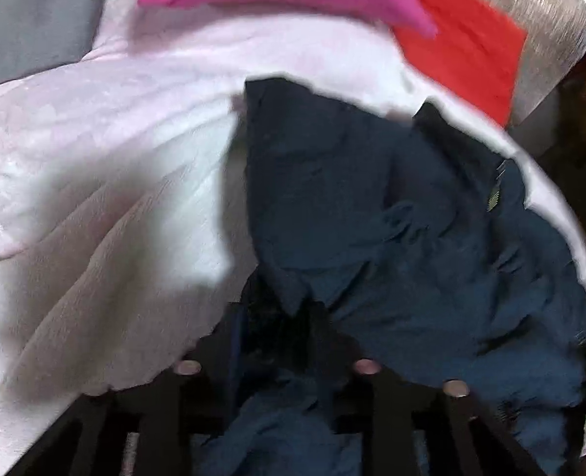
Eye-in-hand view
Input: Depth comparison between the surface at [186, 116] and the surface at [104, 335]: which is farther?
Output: the surface at [186, 116]
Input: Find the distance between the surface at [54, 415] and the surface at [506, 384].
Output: 0.228 metres
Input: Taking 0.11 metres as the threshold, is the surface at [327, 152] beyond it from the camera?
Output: yes
